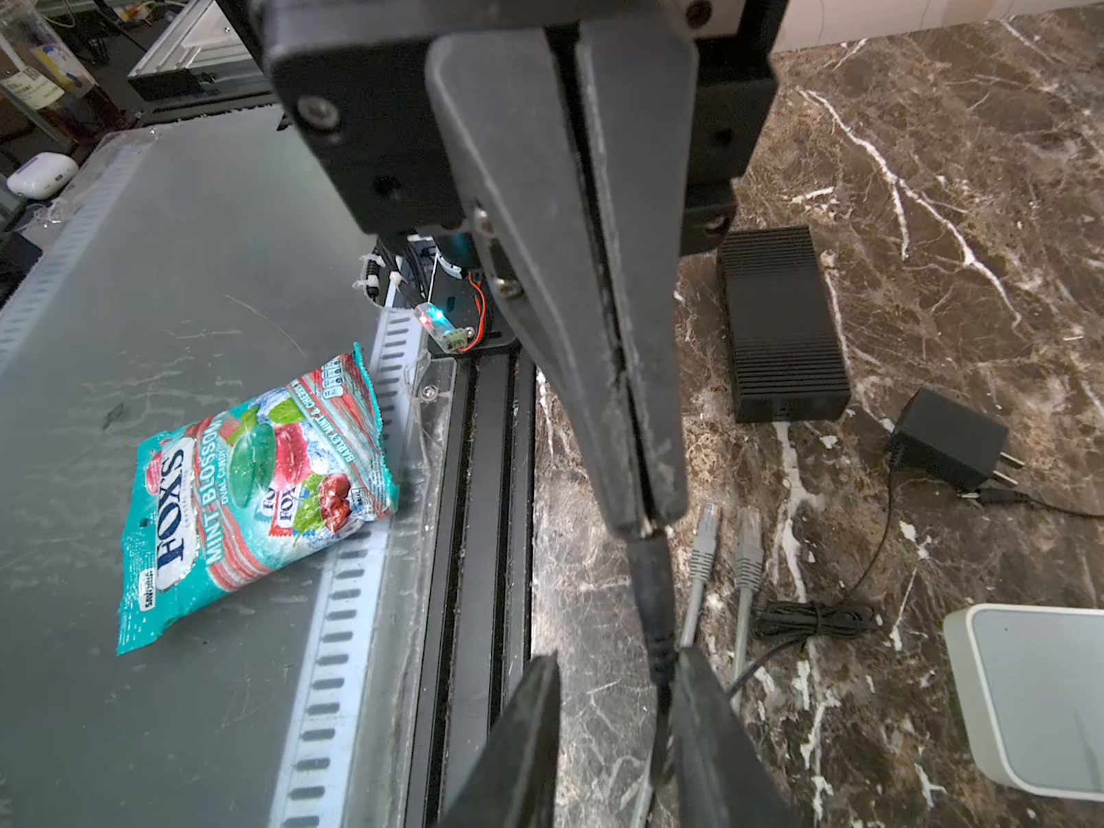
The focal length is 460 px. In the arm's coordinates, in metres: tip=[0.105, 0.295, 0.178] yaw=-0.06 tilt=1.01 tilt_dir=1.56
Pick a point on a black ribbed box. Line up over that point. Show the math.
Black ribbed box: at (779, 323)
Spot straight below the gripper: (641, 696)
Error right in the image ≈ 0.101 m
Error up in the image ≈ 0.199 m
Image right, in the arm's axes = (cos(yaw), sin(yaw)) = (cos(-0.06), sin(-0.06)) = (0.998, -0.060)
Image up, in the arm's axes = (-sin(yaw), cos(yaw)) = (0.060, 0.998)
Move = error right × image right + error up × image up = 0.101 × (0.998, -0.060) + 0.199 × (0.060, 0.998) = (0.113, 0.193) m
Target = tip + move = (0.105, 0.295) + (0.113, 0.193) = (0.218, 0.488) m
Length of the move = √(0.113² + 0.193²) = 0.224 m
Already lined up (within 0.02 m)? 0.224 ≥ 0.02, so no
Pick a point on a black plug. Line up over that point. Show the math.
Black plug: at (647, 588)
Spot straight below the gripper: (641, 696)
Error right in the image ≈ 0.008 m
Error up in the image ≈ 0.013 m
Image right, in the arm's axes = (cos(yaw), sin(yaw)) = (cos(-0.06), sin(-0.06)) = (0.998, -0.060)
Image up, in the arm's axes = (-sin(yaw), cos(yaw)) = (0.060, 0.998)
Move = error right × image right + error up × image up = 0.008 × (0.998, -0.060) + 0.013 × (0.060, 0.998) = (0.009, 0.012) m
Target = tip + move = (0.105, 0.295) + (0.009, 0.012) = (0.114, 0.307) m
Length of the move = √(0.009² + 0.012²) = 0.015 m
Already lined up (within 0.02 m)? 0.015 < 0.02, so yes
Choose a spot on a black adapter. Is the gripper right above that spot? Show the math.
Black adapter: at (950, 444)
Spot straight below the gripper: (641, 696)
Error right in the image ≈ 0.178 m
Error up in the image ≈ 0.111 m
Image right, in the arm's axes = (cos(yaw), sin(yaw)) = (cos(-0.06), sin(-0.06)) = (0.998, -0.060)
Image up, in the arm's axes = (-sin(yaw), cos(yaw)) = (0.060, 0.998)
Move = error right × image right + error up × image up = 0.178 × (0.998, -0.060) + 0.111 × (0.060, 0.998) = (0.184, 0.100) m
Target = tip + move = (0.105, 0.295) + (0.184, 0.100) = (0.289, 0.395) m
Length of the move = √(0.184² + 0.100²) = 0.209 m
Lined up (within 0.02 m)? 0.209 ≥ 0.02, so no
